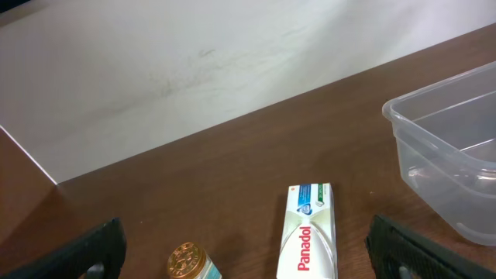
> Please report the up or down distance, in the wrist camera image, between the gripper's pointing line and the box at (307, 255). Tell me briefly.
Just 12.7 cm down.
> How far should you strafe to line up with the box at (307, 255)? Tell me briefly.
My estimate is 5.6 cm right.
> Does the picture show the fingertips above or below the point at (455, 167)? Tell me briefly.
In the picture, the fingertips are below the point at (455, 167).
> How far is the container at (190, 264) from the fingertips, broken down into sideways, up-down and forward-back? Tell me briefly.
Head 5.2 cm left, 13.1 cm down and 8.5 cm forward.
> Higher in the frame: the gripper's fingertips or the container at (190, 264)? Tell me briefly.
The gripper's fingertips are higher in the frame.
